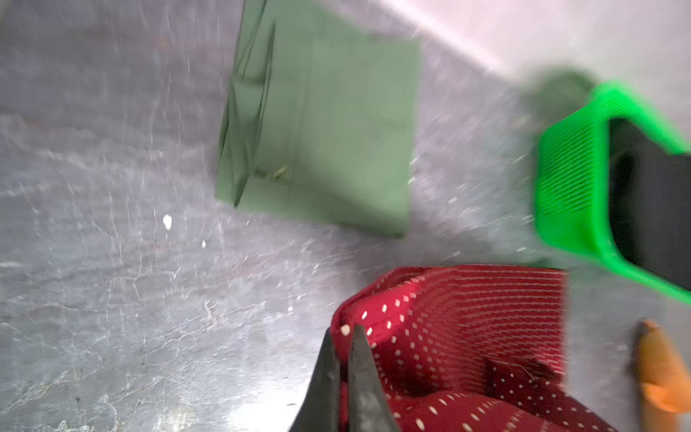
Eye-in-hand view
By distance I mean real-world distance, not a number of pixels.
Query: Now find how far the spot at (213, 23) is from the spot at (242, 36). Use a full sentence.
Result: The spot at (242, 36) and the spot at (213, 23) are 2.8 centimetres apart.
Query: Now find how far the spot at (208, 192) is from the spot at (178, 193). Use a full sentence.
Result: The spot at (178, 193) and the spot at (208, 192) are 2.3 centimetres apart.
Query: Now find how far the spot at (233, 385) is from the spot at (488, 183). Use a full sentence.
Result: The spot at (488, 183) and the spot at (233, 385) are 39.7 centimetres apart.
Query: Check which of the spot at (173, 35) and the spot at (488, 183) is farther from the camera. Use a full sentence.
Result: Of the spot at (173, 35) and the spot at (488, 183), the one farther from the camera is the spot at (488, 183).
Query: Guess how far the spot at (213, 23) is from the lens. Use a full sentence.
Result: The distance between the lens and the spot at (213, 23) is 24.3 centimetres.
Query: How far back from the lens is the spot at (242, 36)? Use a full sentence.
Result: The z-distance from the camera to the spot at (242, 36) is 25.3 centimetres.
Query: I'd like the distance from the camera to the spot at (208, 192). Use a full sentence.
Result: The photo places the spot at (208, 192) at a depth of 22.5 centimetres.
